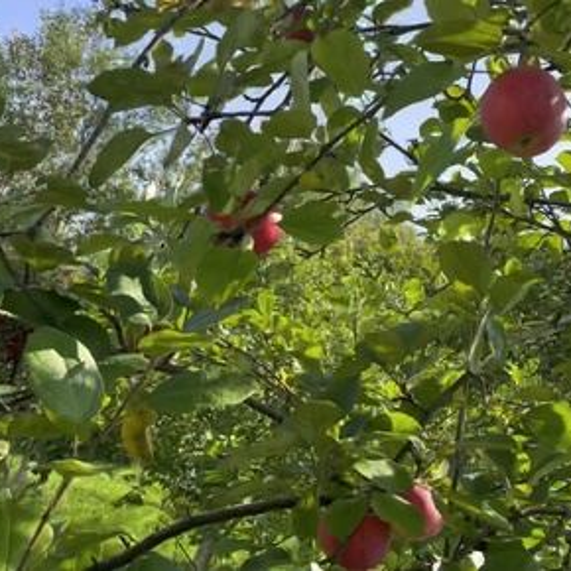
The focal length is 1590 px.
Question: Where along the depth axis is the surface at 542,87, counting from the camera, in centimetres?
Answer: 121.2 centimetres.

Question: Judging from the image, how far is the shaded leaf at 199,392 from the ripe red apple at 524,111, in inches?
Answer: They're about 12.7 inches apart.

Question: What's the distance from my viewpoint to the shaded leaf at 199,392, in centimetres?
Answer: About 114.4 centimetres.

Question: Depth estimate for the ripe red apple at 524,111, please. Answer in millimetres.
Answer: Approximately 1202 millimetres.

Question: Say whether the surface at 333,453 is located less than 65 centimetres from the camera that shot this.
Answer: no

